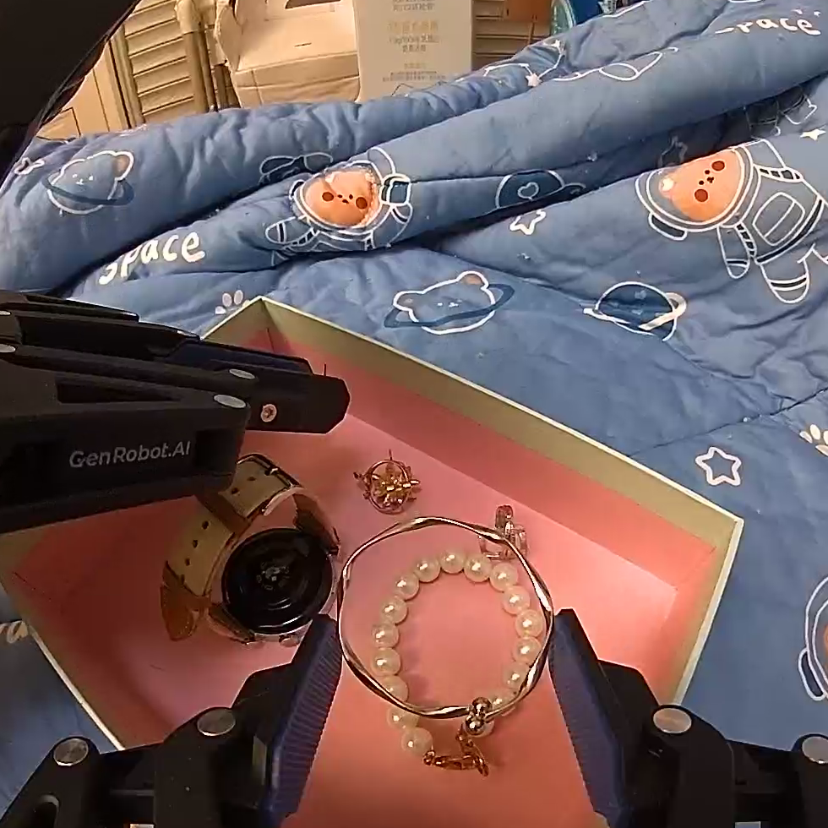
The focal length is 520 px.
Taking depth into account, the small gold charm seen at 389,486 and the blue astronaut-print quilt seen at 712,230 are 0.199 metres apart.
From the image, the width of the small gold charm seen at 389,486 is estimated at 0.020 metres.
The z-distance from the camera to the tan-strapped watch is 0.125 metres.
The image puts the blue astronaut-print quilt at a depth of 0.209 metres.
